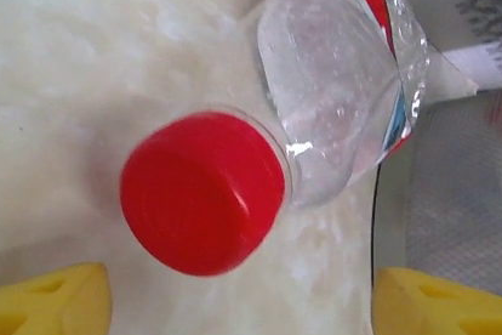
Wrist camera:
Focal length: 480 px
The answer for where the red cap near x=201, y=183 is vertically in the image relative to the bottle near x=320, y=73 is down.
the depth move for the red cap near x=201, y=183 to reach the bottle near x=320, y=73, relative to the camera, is farther
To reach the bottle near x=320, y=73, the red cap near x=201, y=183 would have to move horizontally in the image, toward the right.
